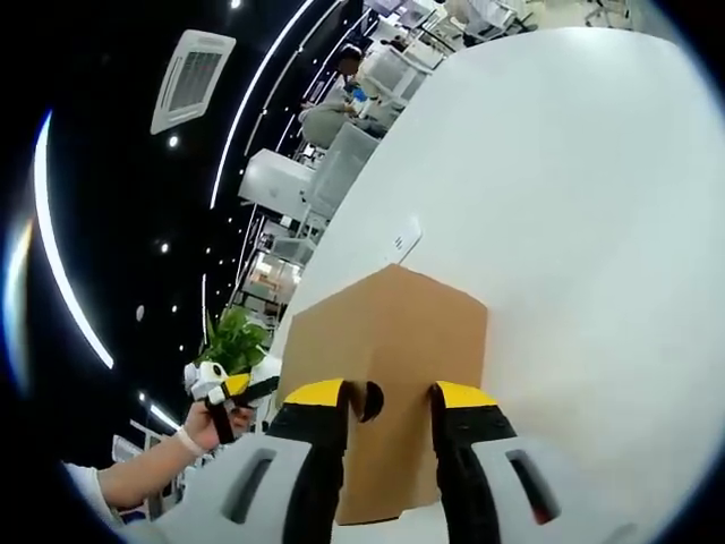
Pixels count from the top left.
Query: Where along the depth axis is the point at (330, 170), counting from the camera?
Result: 1018 mm
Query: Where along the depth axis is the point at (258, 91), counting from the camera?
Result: 3269 mm
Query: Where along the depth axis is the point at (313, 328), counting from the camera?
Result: 215 mm
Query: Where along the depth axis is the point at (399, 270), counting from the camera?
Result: 132 mm
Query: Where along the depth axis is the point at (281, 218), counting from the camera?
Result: 5168 mm
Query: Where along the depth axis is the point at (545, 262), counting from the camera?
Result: 138 mm
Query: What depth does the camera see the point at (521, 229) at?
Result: 165 mm
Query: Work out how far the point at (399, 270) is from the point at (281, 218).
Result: 5693 mm
